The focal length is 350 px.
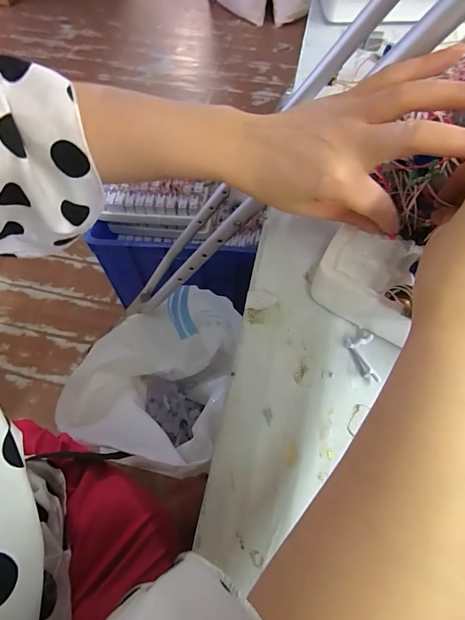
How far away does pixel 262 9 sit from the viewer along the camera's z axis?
217.3cm

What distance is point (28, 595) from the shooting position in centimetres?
20.6

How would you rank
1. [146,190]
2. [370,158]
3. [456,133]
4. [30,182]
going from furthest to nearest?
[146,190]
[30,182]
[370,158]
[456,133]

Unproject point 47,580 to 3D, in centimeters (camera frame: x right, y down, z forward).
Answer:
(-15.5, 22.7, 27.1)

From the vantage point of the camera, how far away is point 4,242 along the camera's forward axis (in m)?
0.37

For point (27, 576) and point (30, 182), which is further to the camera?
point (30, 182)

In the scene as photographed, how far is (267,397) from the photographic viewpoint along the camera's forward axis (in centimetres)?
25.1

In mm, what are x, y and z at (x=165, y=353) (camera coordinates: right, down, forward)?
(-134, 90, 680)

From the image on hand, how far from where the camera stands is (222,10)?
2253mm

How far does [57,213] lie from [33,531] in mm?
272

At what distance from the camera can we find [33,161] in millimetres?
298

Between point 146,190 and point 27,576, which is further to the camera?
point 146,190

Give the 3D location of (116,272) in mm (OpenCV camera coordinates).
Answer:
(-311, -96, 917)

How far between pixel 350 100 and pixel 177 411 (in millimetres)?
800

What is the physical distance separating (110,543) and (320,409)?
0.858 ft

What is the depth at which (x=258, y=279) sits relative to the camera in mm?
305

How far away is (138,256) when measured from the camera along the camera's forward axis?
0.86 meters

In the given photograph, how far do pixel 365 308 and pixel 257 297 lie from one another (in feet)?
0.28

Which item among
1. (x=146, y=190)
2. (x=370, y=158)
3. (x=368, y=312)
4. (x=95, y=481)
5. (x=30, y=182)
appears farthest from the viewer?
(x=146, y=190)

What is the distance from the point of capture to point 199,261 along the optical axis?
1.485 ft

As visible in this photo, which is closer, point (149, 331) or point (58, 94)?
point (58, 94)

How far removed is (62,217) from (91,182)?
5.6 cm

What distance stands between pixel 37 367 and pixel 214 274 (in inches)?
24.79
